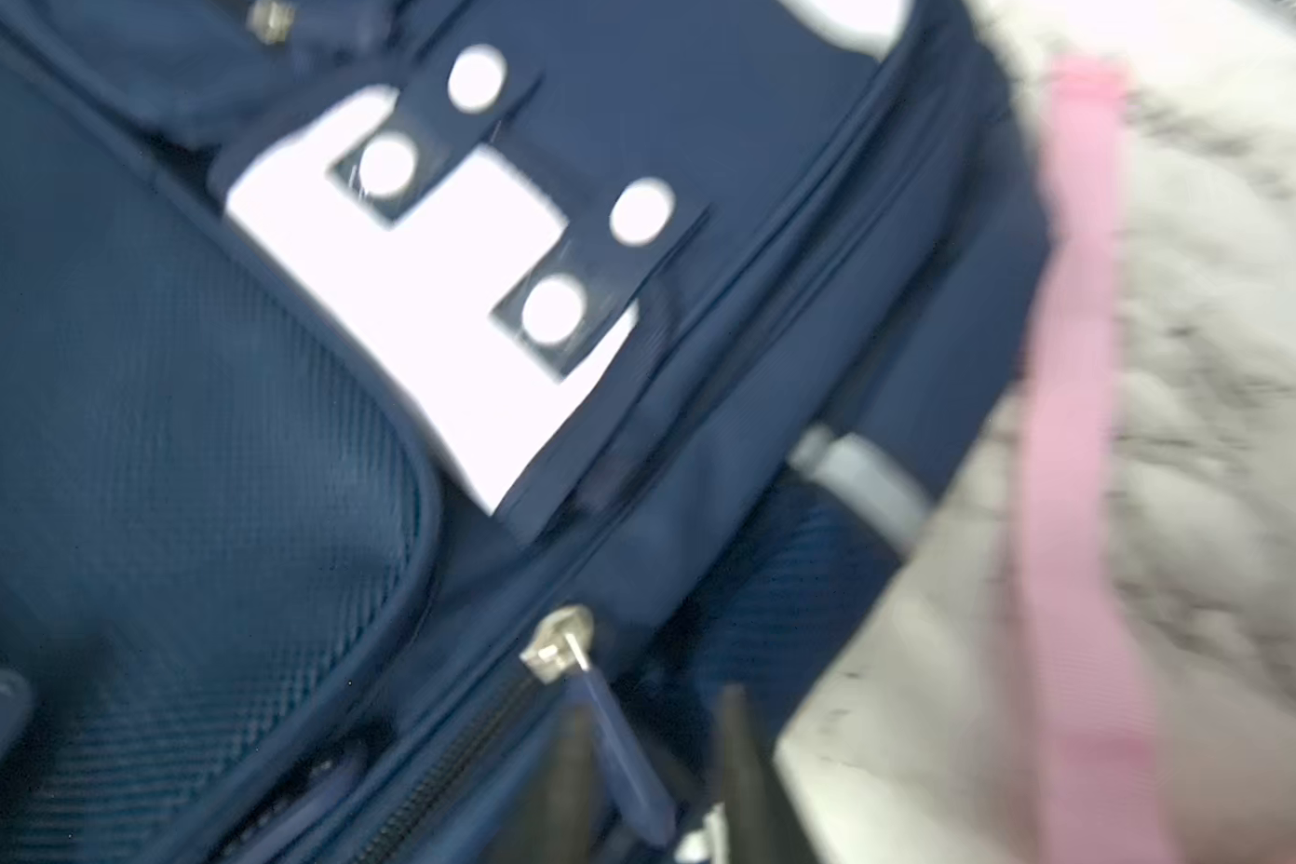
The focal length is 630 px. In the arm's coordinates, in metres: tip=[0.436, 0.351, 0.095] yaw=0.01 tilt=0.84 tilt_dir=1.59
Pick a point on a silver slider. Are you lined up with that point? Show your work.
Silver slider: at (561, 644)
Going straight down, the gripper lands at: (666, 722)
Error right in the image ~ -0.022 m
Error up in the image ~ 0.014 m
Image right, in the arm's axes = (cos(yaw), sin(yaw)) = (cos(0.01), sin(0.01)) = (1.000, 0.010)
Image up, in the arm's axes = (-sin(yaw), cos(yaw)) = (-0.010, 1.000)
Move = error right * image right + error up * image up = -0.022 * (1.000, 0.010) + 0.014 * (-0.010, 1.000) = (-0.022, 0.014) m
New position = tip + move = (0.436, 0.351) + (-0.022, 0.014) = (0.414, 0.365) m
Distance to move = sqrt((-0.022)**2 + 0.014**2) = 0.026 m
Lined up (within 0.02 m)? 0.026 >= 0.02, so no
